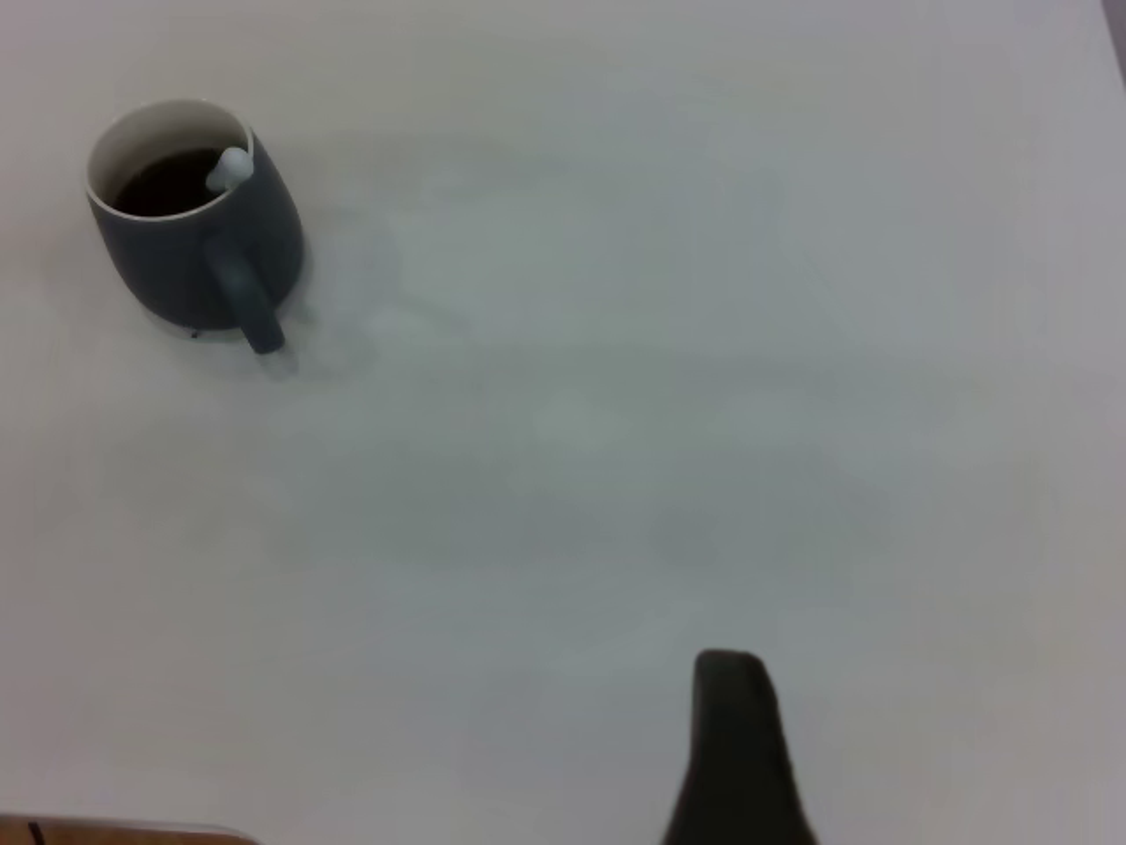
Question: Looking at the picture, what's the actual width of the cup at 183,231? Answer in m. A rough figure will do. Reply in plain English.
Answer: A gripper closing on the cup at 183,231 needs an opening of about 0.09m.

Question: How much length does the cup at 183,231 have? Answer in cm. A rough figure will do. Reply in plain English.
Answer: In real life, the cup at 183,231 is about 13cm long.

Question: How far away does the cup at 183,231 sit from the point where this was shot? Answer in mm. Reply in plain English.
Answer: The cup at 183,231 has a depth from the camera of 499mm.

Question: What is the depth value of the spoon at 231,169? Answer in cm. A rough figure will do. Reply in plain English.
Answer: The camera is separated from the spoon at 231,169 by 50cm.

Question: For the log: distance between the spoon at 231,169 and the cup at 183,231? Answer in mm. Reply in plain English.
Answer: From the spoon at 231,169 to the cup at 183,231 it is 37mm.

